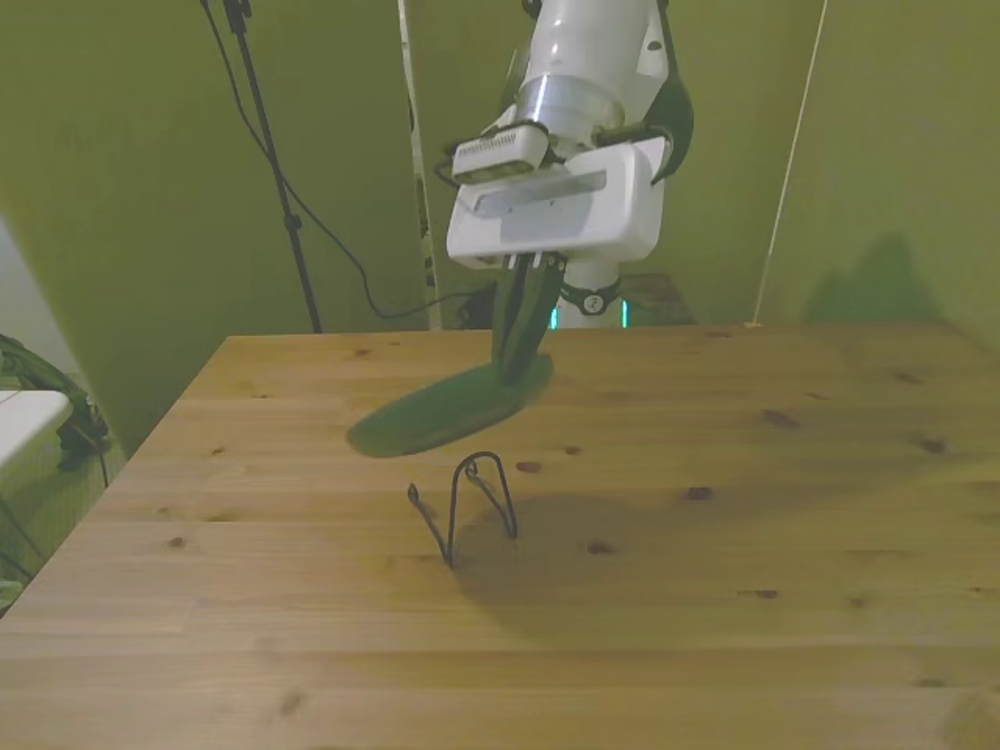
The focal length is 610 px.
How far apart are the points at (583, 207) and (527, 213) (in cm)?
5.6
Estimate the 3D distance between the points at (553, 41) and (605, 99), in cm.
6.2
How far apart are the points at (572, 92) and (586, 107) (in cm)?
1.4
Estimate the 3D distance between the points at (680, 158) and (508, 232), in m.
0.21
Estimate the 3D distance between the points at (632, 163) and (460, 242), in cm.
17.1
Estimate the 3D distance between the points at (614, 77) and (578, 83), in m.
0.03
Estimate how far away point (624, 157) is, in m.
0.41
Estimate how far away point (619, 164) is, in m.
0.41
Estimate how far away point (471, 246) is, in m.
0.51
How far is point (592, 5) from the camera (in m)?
0.45
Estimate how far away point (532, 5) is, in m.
0.83
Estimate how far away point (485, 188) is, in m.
0.52
